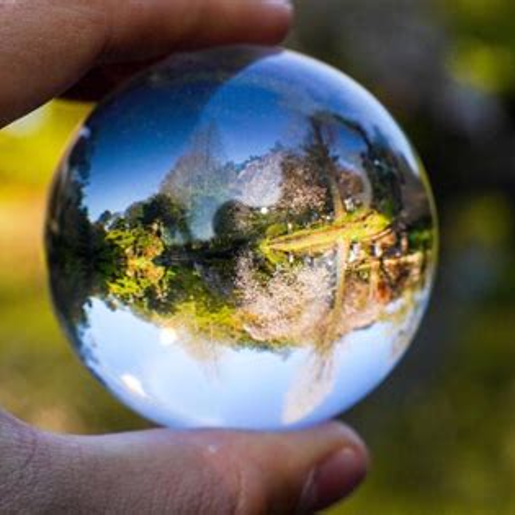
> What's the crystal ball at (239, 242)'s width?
About 80 millimetres
